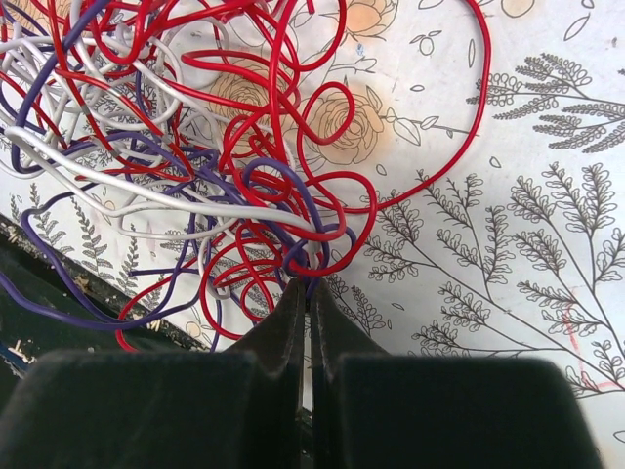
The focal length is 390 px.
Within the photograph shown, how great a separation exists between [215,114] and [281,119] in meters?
0.029

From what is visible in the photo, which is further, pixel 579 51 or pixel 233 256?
pixel 233 256

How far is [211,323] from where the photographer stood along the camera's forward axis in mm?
163

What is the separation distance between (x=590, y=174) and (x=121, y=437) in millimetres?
136

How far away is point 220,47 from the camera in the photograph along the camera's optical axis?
0.505 ft

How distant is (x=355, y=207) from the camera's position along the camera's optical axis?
0.144 meters

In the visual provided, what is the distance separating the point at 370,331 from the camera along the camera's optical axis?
0.149 m

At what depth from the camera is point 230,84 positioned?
15.5cm

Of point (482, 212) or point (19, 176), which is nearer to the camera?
point (482, 212)

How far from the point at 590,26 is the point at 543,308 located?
8.6 centimetres

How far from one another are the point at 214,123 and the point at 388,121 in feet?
0.215

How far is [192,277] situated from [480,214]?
124mm

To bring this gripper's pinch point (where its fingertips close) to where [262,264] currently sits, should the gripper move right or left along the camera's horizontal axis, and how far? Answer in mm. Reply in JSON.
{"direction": "left", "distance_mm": 19}

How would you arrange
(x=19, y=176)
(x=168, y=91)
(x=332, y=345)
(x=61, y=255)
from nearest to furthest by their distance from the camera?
(x=332, y=345)
(x=168, y=91)
(x=19, y=176)
(x=61, y=255)

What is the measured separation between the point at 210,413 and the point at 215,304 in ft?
0.483

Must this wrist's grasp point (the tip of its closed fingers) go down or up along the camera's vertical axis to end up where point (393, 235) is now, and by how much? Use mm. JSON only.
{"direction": "up", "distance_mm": 20}

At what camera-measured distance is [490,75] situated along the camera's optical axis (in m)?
0.121

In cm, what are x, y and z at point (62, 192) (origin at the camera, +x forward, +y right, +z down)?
(19.9, -13.1, -2.4)

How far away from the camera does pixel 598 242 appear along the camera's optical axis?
0.118 m

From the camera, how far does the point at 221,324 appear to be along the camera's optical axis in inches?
6.84

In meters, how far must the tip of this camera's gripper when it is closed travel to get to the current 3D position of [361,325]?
0.025

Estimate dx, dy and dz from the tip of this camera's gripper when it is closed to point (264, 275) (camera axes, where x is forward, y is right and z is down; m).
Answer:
(0.010, -0.019, -0.004)

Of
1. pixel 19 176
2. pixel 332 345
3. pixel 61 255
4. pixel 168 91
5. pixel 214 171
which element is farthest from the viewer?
pixel 61 255

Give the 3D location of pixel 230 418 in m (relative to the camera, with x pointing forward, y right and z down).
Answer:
(0.031, -0.007, 0.015)

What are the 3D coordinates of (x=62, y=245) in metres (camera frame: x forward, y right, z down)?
(0.205, -0.135, 0.004)

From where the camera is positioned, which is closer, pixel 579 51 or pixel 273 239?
pixel 579 51

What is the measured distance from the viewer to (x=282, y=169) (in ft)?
0.382
